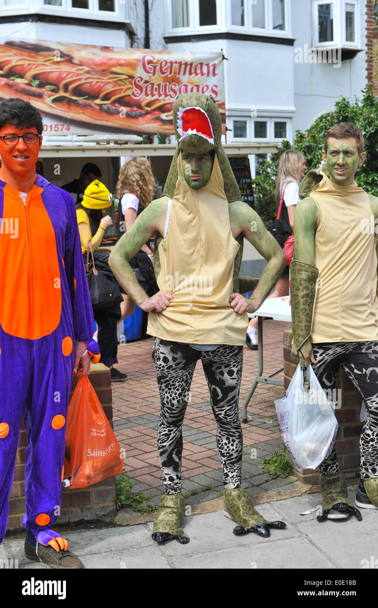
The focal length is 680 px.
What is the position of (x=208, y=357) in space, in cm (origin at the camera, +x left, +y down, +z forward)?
(-9, 26, 328)

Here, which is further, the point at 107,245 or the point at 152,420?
the point at 107,245

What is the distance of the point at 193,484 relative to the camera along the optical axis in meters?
4.05

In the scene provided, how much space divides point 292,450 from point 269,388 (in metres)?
2.63

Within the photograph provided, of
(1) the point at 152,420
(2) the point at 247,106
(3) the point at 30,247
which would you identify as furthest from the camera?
(2) the point at 247,106

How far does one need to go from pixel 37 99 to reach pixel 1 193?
19.7 feet

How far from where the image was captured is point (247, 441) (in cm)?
475

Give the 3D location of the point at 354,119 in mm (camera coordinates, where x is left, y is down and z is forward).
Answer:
(-2329, -2590, 9562)

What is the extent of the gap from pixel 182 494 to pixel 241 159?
6.66 metres

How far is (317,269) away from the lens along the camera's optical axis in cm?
343

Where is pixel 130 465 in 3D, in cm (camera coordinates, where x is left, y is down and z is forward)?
(37, 103, 435)

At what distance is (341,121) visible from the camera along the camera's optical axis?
9961mm

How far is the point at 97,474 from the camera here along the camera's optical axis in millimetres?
3318

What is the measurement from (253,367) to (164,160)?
22.1 ft

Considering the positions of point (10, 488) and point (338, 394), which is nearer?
point (10, 488)

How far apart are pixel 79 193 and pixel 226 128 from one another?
293 centimetres

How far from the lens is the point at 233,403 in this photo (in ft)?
11.1

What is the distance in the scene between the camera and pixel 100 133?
8969 millimetres

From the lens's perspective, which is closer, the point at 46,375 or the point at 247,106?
the point at 46,375

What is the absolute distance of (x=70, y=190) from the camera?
6.55m

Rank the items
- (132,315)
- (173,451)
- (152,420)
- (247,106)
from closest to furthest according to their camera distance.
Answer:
(173,451) < (152,420) < (132,315) < (247,106)

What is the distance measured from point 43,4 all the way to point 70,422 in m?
11.7

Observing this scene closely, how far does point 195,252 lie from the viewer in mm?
3217
